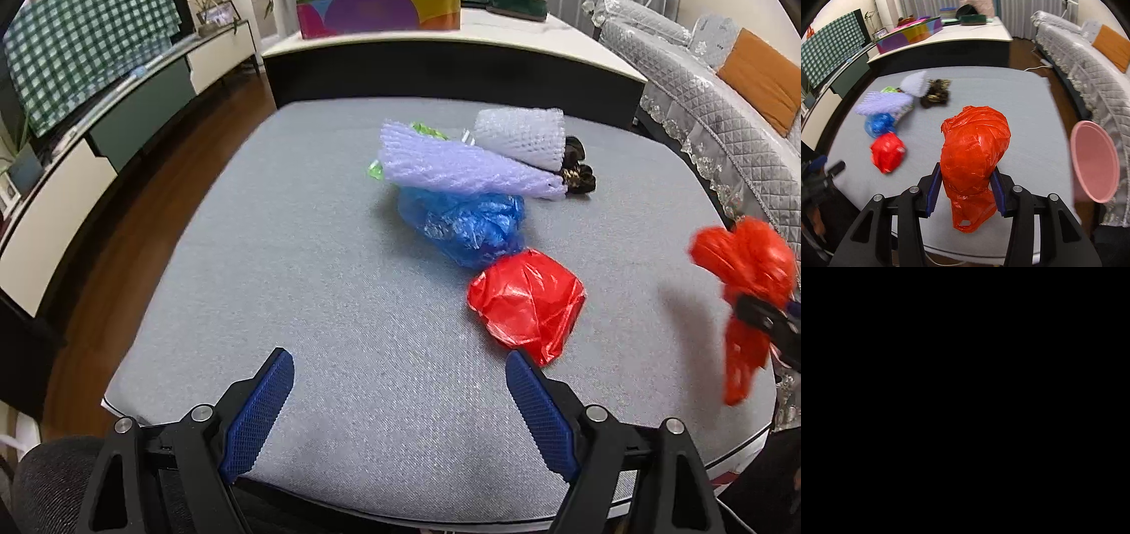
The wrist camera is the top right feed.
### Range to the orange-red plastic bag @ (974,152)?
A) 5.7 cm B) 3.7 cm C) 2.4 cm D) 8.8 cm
D

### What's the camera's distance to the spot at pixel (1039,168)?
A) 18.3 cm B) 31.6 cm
A

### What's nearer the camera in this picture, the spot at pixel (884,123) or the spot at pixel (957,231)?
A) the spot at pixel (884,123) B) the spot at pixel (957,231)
B

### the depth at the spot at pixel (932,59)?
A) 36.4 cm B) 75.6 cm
A

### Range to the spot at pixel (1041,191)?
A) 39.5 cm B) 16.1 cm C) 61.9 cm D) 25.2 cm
B

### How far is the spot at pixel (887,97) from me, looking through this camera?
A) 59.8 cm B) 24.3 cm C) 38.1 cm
B

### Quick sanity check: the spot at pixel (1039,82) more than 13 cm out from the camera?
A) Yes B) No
A

